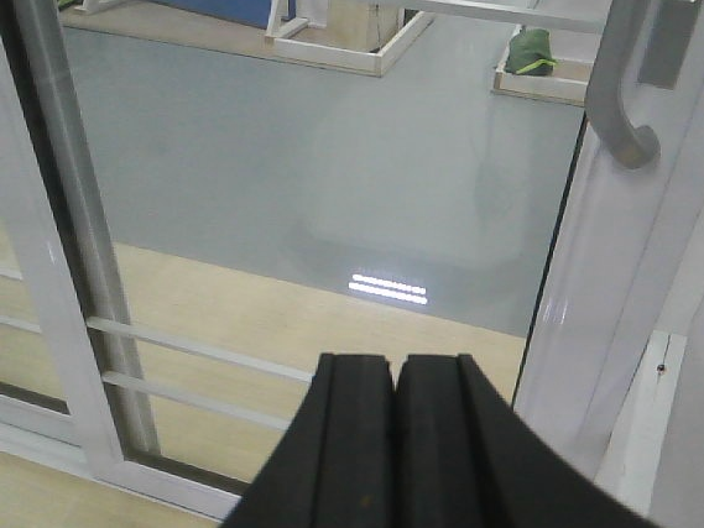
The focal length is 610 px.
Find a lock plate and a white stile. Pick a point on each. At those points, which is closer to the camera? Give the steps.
Lock plate: at (674, 22), depth ≈ 44.0 cm
White stile: at (582, 294), depth ≈ 58.6 cm
Depths: 44.0 < 58.6
Closer: lock plate
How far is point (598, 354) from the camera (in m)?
0.618
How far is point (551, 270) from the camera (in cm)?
58.6
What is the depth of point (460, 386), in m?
0.102
